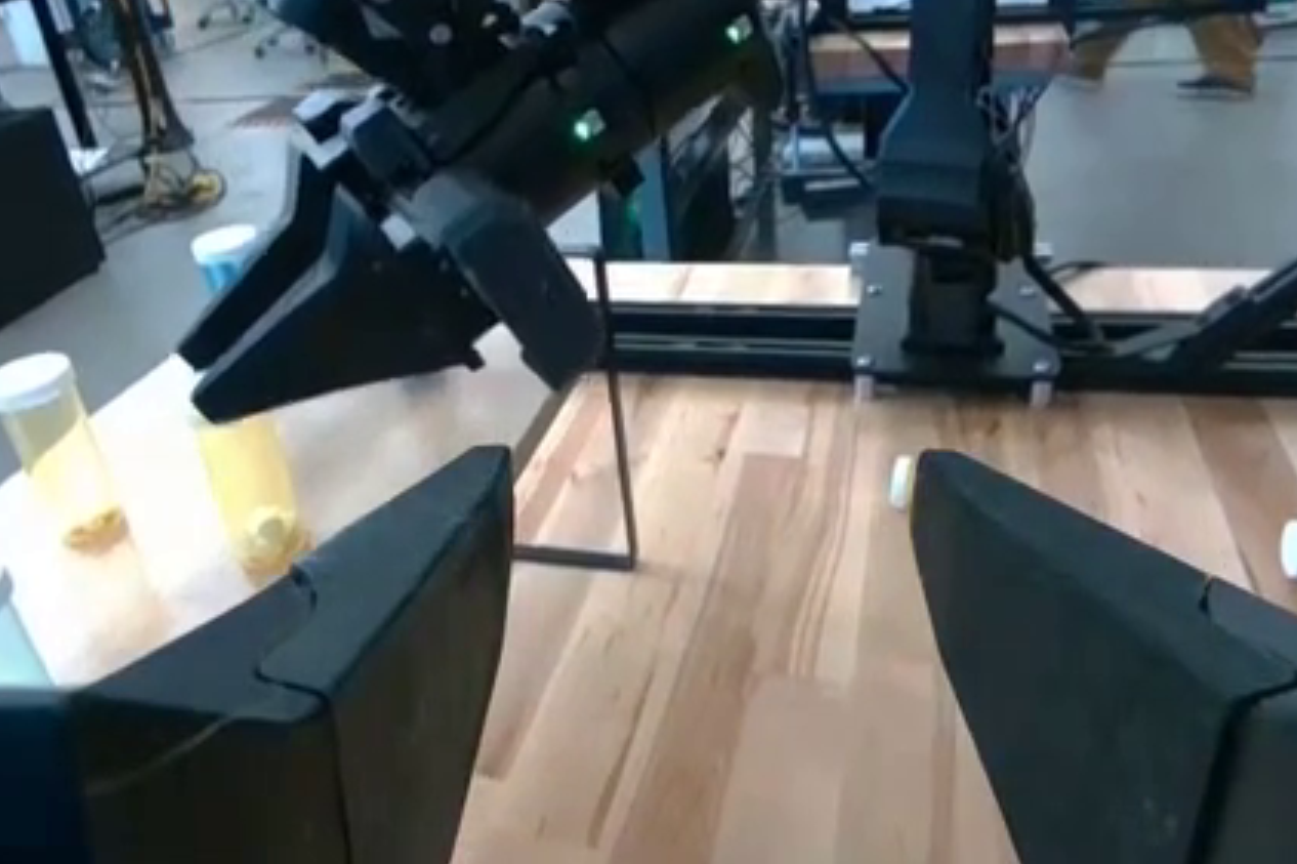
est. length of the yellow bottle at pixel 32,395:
7 centimeters
